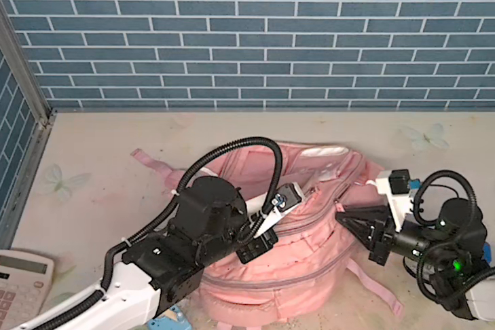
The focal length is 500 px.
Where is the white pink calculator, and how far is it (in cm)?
(14, 287), 91.8 cm
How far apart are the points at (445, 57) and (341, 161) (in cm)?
40.7
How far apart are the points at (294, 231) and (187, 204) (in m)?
0.236
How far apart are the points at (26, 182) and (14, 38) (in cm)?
32.2
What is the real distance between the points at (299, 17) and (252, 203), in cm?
52.0
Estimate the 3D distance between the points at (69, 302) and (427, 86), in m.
0.987
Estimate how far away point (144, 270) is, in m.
0.574
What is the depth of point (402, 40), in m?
1.114
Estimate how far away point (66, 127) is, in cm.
120.9
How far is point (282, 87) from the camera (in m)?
1.222
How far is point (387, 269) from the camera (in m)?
0.972
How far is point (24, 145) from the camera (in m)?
1.204
